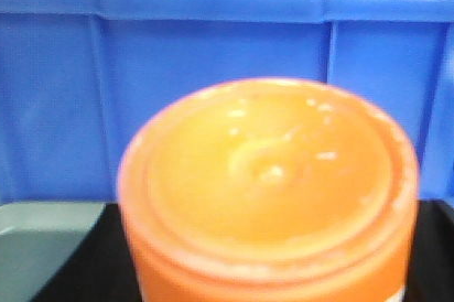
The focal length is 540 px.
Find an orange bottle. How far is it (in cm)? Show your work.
Pixel: (269, 190)
Edge pixels: (125, 225), (413, 225)
Apparent span = 413 - 125 = 288 px
Physical span ~ 4.2 cm
Distance from the camera = focal length * physical span / apparent span = 540 * 4.2 / 288 = 7.9 cm
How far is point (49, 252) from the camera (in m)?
0.353
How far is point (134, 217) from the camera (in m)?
0.078
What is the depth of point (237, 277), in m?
0.071
